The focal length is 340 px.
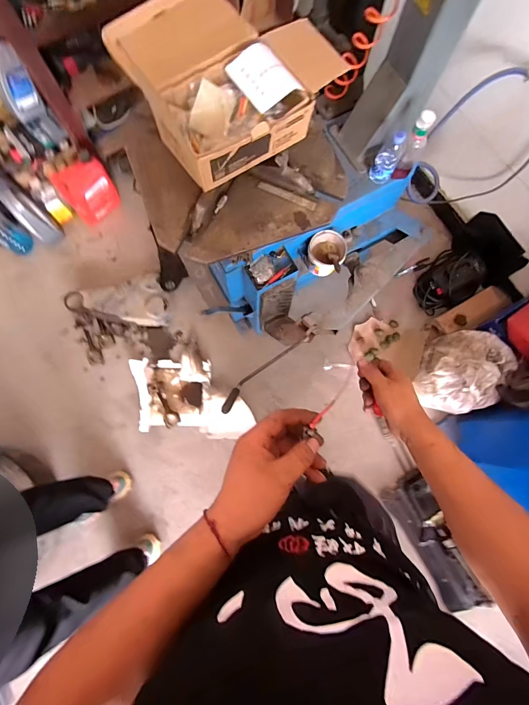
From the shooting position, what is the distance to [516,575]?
13.93 inches

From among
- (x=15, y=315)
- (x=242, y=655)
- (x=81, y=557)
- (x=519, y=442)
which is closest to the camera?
(x=242, y=655)

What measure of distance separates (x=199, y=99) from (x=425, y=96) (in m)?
0.654

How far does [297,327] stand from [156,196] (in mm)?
611

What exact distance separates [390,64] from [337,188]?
38.9cm

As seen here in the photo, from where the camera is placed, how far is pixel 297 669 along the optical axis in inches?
11.03

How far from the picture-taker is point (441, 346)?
1390mm

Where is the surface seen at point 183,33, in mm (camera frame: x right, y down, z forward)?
(-178, -699, 749)

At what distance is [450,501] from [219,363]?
44.86 inches

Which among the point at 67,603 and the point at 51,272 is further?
the point at 51,272

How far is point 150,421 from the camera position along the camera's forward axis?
142.7cm

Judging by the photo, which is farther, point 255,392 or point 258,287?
point 255,392

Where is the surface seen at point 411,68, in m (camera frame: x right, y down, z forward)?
(0.375, -0.727, 0.874)

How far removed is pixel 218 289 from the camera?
1363 millimetres

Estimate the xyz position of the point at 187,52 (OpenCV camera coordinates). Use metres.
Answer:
(-0.170, -0.658, 0.749)

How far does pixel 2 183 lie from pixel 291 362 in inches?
52.85

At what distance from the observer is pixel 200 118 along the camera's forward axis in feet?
2.416

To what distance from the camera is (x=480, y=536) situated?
1.286ft

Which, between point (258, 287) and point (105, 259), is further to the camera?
point (105, 259)

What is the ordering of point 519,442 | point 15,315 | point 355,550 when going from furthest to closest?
point 15,315 > point 519,442 > point 355,550

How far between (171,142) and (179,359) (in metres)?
0.900

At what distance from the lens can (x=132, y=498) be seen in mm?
1364

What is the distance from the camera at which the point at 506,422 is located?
120.9 cm
